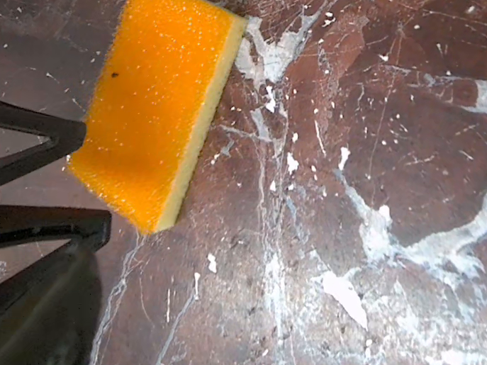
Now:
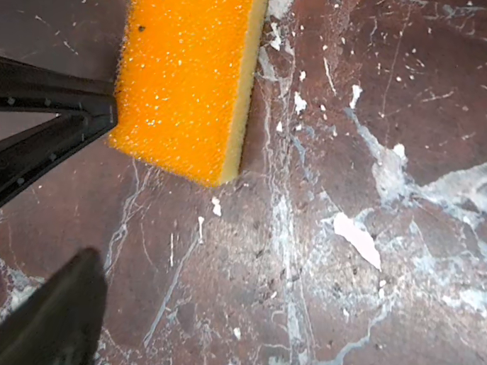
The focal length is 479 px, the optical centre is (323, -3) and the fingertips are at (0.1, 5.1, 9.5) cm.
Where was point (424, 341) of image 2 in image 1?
out of view
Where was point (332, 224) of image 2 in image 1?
[321, 282]
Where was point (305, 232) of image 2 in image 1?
[296, 290]
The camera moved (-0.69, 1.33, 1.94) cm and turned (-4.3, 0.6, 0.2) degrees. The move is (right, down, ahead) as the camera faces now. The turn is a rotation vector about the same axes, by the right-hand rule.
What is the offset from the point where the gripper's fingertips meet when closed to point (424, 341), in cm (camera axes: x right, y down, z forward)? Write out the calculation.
Match in image 1: out of view, so can't triangulate
Depth ≈ 20.0 cm
Right of the camera ≈ 4.3 cm
Down from the camera ≈ 13.4 cm
Offset = (right, down, depth) − fingertips = (4.3, 13.4, 20.0) − (0.1, 5.1, 9.5) = (4.2, 8.3, 10.5) cm
Between the fingers? no
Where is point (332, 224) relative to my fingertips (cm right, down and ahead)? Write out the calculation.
Match in image 1: (321, 282)
Lens distortion: small
With the camera's turn undone = (321, 282) rotated by (4.3, -0.6, -0.2) degrees = (317, 235)
Disparity in x = 317 − 332 = -15 px
Pixels from centre = 317 − 323 = -6 px
Depth = (focal length × move right − pixels from centre × move ahead) ÷ disparity = (479 × (-0.69) − (-6) × 1.94) ÷ (-15) = (-330.51 − (-11.64)) ÷ (-15) = -318.87 ÷ (-15) = 21.3 cm
Right of the camera ≈ 0.4 cm
Down from the camera ≈ 9.4 cm
Offset = (right, down, depth) − fingertips = (0.4, 9.4, 21.3) − (0.1, 5.1, 9.5) = (0.3, 4.3, 11.8) cm
Between the fingers? no
